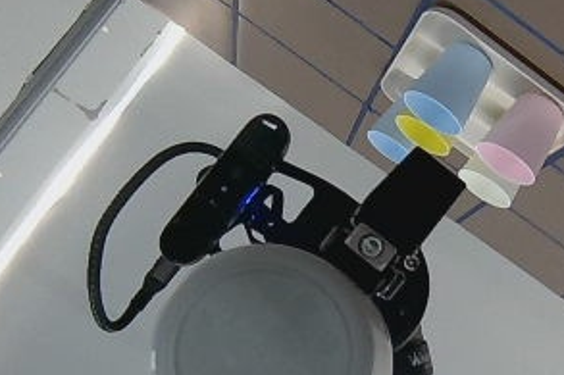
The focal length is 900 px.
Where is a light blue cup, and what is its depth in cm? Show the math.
Location: (443, 97)
Edges: (426, 122), (476, 47)
Span in pixels = √((476 - 426)² + (122 - 47)²) = 90 px
Physical span ≈ 9.8 cm
Distance = focal length × physical span / span in pixels = 900 × 9.8 / 90 = 98.0 cm
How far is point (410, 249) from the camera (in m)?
0.344
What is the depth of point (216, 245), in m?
0.448
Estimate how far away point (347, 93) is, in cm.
134.9
